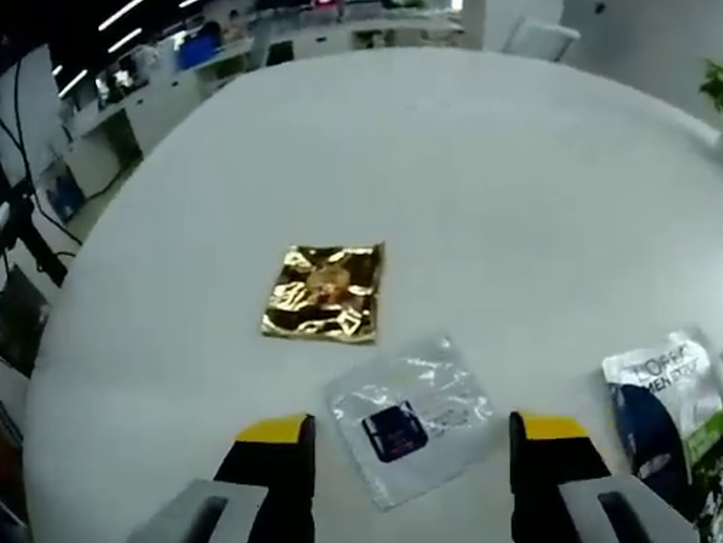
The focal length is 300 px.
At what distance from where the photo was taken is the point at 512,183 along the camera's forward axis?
21.7 cm

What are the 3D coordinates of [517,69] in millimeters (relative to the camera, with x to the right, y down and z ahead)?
(347, -490, 529)

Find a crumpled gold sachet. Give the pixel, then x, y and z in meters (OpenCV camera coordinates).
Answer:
(326, 290), at (-0.020, 0.011, 0.170)

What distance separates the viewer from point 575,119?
321mm

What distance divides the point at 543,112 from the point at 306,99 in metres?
0.351

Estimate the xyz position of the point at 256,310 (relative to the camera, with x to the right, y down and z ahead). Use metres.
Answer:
(-0.061, 0.022, 0.168)

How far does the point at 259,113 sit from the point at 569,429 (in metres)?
0.496

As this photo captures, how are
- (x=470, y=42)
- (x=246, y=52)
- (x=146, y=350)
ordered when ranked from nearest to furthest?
(x=146, y=350), (x=246, y=52), (x=470, y=42)

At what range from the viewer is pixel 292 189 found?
0.792 feet

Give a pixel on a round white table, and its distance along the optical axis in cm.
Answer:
(545, 179), 21.9 cm

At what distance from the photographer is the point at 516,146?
25.8 cm

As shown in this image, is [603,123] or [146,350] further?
[603,123]

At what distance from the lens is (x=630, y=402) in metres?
0.096

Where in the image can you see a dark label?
(410,417)

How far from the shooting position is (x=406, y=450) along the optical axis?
0.111 meters

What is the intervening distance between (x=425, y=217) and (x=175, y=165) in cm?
34.9

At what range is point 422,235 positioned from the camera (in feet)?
0.618

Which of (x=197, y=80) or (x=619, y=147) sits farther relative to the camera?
(x=197, y=80)

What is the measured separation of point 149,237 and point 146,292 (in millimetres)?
75

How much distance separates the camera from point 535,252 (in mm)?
169
